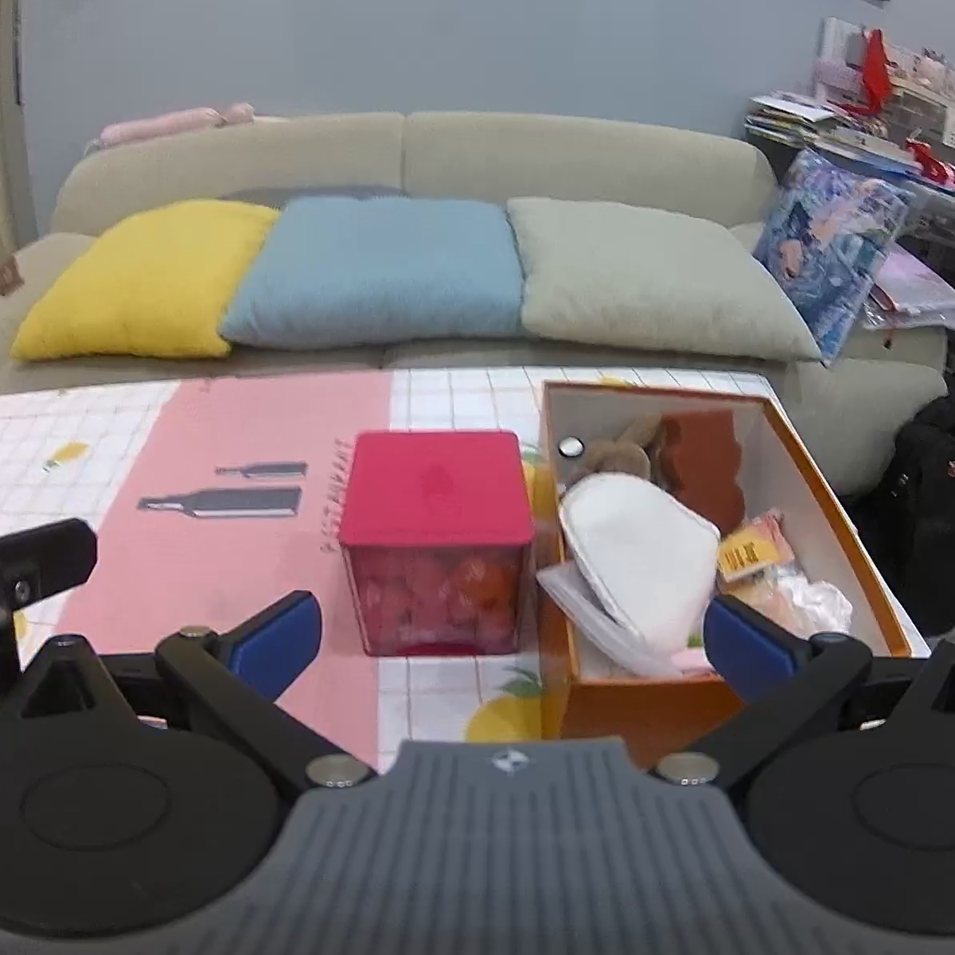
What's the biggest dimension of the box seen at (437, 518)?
About 15.9 centimetres
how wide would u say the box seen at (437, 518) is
About 11.3 centimetres
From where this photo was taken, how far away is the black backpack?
About 80.3 centimetres
